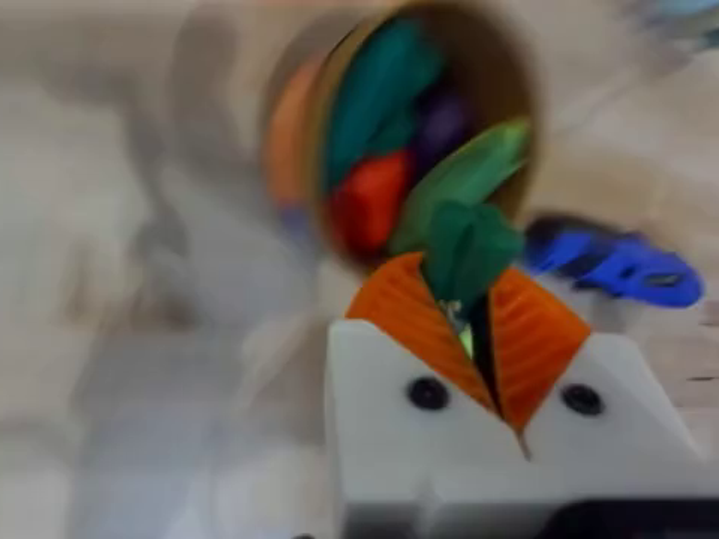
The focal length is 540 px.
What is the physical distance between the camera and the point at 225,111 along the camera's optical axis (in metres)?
0.318

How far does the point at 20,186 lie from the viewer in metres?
0.273

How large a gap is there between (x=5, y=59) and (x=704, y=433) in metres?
0.707

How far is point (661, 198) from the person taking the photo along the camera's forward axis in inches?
20.52

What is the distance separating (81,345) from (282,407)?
5.32 inches

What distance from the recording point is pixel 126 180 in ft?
0.978

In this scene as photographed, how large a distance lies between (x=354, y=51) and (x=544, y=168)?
0.236 m

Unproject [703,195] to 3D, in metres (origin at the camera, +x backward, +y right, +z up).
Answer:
(-0.549, 0.324, 0.070)

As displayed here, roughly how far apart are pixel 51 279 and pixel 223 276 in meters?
0.097

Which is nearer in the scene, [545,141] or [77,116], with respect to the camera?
[77,116]

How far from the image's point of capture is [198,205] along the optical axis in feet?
1.048

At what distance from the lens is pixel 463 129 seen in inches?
12.84

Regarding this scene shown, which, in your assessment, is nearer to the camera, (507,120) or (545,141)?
(507,120)

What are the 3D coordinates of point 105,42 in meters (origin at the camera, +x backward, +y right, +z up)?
(-0.281, -0.135, 0.121)

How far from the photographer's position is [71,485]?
0.304 metres

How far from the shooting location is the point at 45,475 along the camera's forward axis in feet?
0.972

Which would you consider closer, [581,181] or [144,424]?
[144,424]
